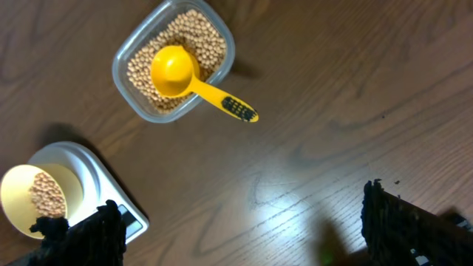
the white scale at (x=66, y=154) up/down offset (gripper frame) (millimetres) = down: 126
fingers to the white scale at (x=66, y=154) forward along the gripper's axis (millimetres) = 269
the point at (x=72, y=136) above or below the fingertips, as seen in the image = above
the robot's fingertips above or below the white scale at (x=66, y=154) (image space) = below
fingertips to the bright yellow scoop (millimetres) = 268
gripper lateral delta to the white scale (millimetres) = left: 279
